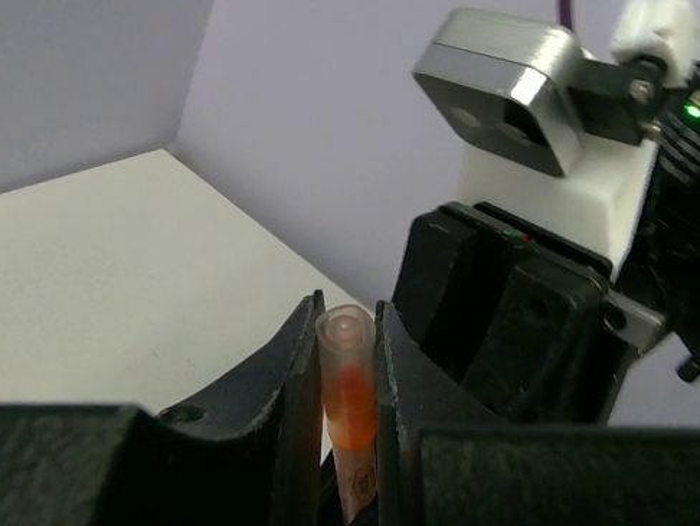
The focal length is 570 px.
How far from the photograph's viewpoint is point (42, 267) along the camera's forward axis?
661 mm

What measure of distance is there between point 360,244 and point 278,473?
78.5cm

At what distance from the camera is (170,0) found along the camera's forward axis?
745 millimetres

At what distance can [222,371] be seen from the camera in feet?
2.161

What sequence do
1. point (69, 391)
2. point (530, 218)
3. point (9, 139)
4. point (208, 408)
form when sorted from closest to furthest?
point (208, 408), point (530, 218), point (69, 391), point (9, 139)

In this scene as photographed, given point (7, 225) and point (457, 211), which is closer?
point (457, 211)

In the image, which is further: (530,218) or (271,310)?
(271,310)

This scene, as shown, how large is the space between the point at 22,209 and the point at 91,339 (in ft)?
0.699

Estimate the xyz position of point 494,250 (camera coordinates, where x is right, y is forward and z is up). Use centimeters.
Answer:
(4.3, 16.6, 0.4)

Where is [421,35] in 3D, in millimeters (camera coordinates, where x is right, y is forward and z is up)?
(89, 692, 285)

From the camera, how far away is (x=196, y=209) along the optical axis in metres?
0.847

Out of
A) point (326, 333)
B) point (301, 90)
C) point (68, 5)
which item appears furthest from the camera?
point (301, 90)

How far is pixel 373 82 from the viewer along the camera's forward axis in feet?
2.448

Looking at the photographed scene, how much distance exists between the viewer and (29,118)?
0.687 metres

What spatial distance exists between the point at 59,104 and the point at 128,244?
191 millimetres

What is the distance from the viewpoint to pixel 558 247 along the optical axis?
0.162 metres

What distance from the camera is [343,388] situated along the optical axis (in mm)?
132

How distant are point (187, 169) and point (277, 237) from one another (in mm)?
178

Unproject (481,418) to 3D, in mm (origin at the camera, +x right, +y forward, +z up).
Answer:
(18, 76, -21)

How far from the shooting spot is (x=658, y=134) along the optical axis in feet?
0.461

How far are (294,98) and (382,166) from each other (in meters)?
0.165

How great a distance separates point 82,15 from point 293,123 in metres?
0.299

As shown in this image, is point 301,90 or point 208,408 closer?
point 208,408
